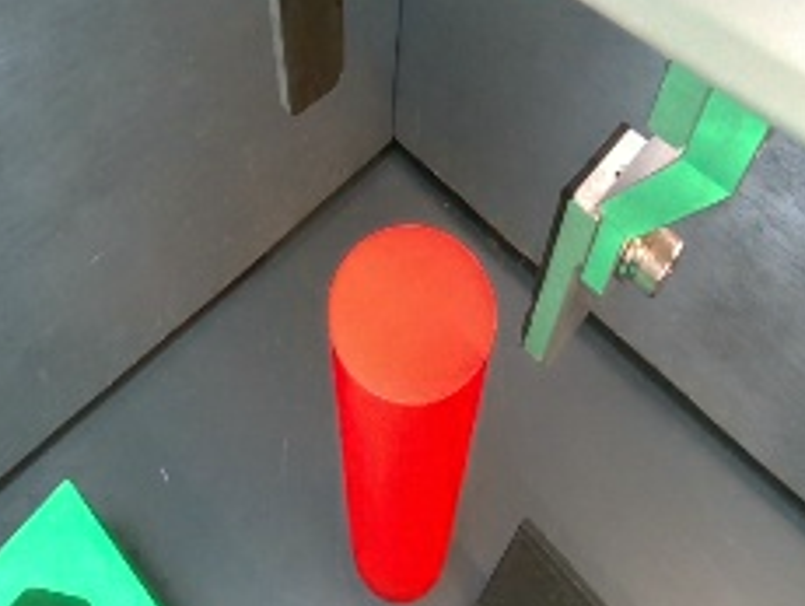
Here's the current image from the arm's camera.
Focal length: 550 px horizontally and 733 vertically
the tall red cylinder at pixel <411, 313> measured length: 14.4 centimeters
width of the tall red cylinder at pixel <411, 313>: 4.1 centimeters
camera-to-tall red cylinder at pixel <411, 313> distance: 16.2 centimeters
